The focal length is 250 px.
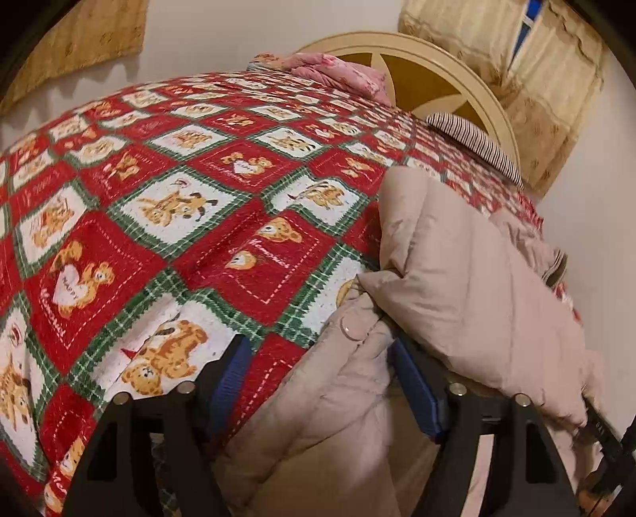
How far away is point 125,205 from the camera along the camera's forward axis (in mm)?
139

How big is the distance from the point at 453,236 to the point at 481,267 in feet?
0.09

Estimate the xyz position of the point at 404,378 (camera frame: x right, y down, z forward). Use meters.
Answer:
(0.036, 0.045, 0.093)

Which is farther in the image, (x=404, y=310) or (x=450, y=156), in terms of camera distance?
(x=450, y=156)

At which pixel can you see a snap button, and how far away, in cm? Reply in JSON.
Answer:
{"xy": [350, 330], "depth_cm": 11.4}

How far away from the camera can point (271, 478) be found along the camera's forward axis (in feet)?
0.23

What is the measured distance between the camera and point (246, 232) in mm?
173

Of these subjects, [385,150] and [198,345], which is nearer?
[198,345]

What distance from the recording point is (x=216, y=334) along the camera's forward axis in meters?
0.11

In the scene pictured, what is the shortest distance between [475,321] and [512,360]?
0.116ft

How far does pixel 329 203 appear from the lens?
0.22 metres

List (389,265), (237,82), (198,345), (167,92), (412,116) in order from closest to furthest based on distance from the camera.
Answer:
1. (198,345)
2. (389,265)
3. (167,92)
4. (237,82)
5. (412,116)

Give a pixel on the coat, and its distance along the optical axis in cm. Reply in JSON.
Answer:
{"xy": [456, 271], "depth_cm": 12.0}

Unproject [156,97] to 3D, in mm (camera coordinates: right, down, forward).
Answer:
(-337, -363, 318)

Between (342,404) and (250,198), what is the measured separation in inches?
6.45

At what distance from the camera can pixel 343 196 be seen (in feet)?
0.77

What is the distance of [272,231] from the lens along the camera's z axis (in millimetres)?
165

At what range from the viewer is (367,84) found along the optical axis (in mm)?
897

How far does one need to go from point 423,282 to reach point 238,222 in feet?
0.43
